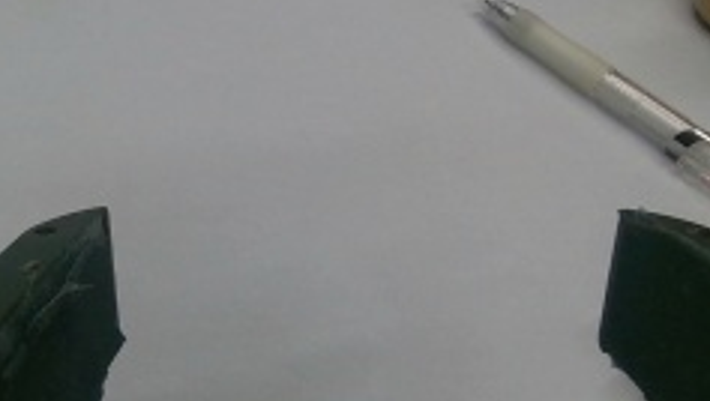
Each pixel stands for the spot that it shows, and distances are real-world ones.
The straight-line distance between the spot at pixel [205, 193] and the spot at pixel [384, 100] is 70 mm.
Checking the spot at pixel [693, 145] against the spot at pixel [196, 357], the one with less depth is the spot at pixel [196, 357].
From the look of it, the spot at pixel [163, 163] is 175 mm from the camera.
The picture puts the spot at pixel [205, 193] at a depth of 172 mm.
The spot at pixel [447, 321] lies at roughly 163 mm from the camera.
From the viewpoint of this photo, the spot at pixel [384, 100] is 211 mm away.
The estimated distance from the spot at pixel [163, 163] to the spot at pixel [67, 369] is 107 mm.
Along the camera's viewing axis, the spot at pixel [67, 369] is 74 mm out.
